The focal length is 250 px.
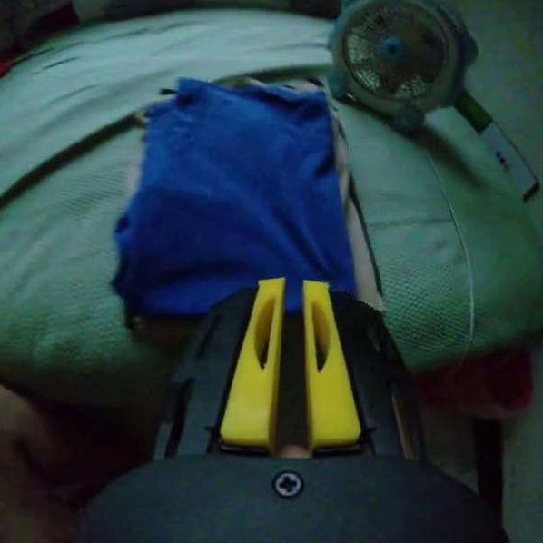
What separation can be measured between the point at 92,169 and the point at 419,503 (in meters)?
0.472

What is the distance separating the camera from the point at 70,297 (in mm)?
251

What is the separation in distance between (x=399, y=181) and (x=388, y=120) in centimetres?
18.7

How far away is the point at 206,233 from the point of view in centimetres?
25.0

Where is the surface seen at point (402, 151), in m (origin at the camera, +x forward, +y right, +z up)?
(0.415, 0.243, 0.235)

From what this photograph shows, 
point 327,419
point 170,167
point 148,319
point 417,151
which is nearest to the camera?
point 327,419

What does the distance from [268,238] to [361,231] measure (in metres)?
0.131

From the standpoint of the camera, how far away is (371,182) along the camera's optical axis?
36.6 centimetres

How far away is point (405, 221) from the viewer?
344mm

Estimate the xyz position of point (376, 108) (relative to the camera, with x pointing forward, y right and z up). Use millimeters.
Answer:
(443, 208, 345)

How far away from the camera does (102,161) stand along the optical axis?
13.01 inches

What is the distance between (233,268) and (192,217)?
6.7 cm

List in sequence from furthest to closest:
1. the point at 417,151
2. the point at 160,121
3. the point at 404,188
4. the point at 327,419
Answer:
the point at 417,151 > the point at 404,188 > the point at 160,121 > the point at 327,419

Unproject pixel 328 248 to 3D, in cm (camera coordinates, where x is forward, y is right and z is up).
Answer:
(27.8, 6.3, 2.7)

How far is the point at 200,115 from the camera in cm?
31.7

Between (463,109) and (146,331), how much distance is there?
0.999 metres

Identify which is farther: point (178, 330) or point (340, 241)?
point (340, 241)

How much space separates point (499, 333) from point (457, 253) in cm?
16.3

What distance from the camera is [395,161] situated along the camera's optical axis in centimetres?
39.9

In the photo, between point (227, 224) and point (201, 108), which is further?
point (201, 108)

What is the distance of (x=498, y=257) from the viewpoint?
0.353 metres

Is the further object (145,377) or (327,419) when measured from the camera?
(145,377)

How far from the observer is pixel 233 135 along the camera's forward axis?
0.301m
